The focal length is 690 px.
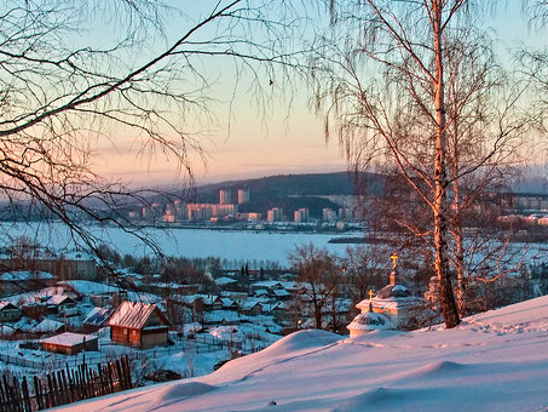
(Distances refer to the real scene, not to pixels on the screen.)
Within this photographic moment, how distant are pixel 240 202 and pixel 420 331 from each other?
698 cm

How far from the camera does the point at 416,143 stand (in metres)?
16.1

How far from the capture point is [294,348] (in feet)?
45.3

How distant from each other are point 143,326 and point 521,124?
30.7 metres

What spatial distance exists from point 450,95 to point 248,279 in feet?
177

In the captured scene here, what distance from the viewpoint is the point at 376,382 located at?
8973mm

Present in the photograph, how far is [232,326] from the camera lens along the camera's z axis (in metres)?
40.4

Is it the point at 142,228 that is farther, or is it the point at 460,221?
the point at 460,221

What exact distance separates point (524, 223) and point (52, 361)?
85.7ft

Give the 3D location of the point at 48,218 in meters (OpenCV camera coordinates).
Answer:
(-1.15, 0.07, 4.09)

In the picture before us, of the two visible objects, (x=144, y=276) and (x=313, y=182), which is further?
(x=313, y=182)

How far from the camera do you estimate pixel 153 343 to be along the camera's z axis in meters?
42.8

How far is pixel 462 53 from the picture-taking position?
47.5 feet

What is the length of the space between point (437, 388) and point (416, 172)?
24.6 ft

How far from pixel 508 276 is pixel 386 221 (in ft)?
12.1

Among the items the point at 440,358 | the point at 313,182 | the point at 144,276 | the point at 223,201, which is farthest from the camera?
the point at 313,182

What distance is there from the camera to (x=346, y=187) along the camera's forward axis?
61.9 feet

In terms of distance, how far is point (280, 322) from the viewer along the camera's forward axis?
4979 cm

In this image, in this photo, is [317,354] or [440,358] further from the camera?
[317,354]

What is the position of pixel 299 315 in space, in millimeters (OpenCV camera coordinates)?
(1853, 7031, 45334)

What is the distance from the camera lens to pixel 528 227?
67.8ft

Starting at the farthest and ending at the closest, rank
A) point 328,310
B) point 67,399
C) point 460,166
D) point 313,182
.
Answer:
point 328,310, point 313,182, point 67,399, point 460,166

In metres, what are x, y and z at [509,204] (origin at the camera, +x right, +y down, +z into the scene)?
(6.43, -0.05, 18.05)
